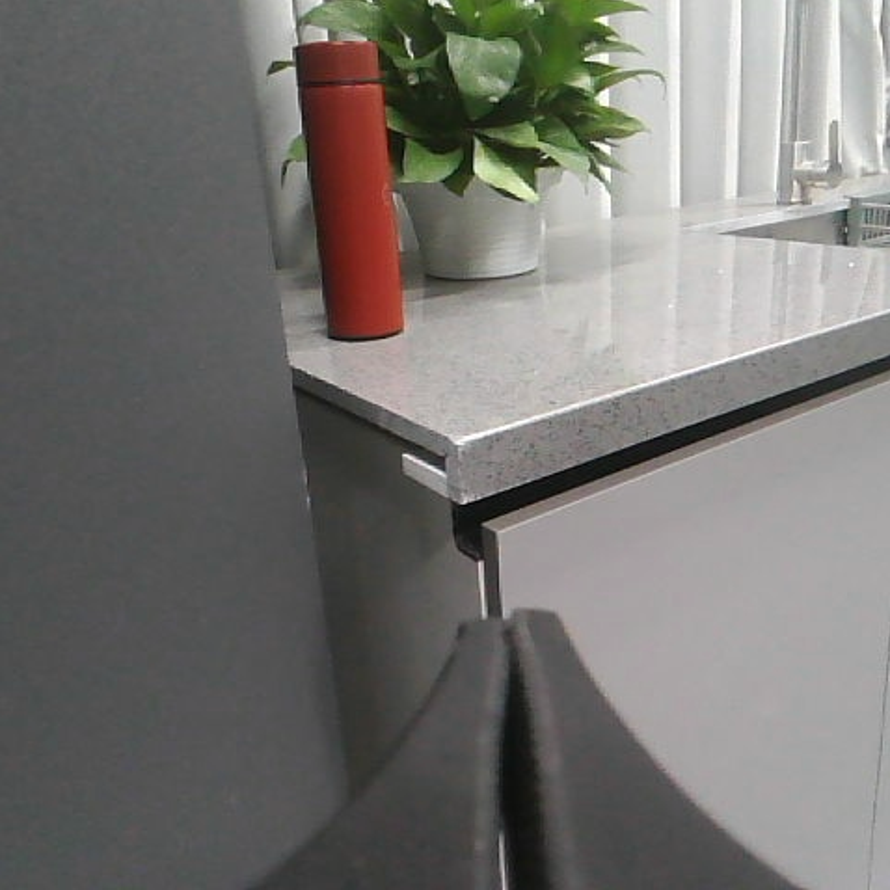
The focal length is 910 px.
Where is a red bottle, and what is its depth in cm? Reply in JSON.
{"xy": [350, 192], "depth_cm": 77.4}
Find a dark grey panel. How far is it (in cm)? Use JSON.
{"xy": [79, 464], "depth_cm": 47.2}
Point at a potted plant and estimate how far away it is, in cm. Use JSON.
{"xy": [470, 108], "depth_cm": 92.1}
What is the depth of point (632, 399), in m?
0.656
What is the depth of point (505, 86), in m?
0.912
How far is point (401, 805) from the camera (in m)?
0.072
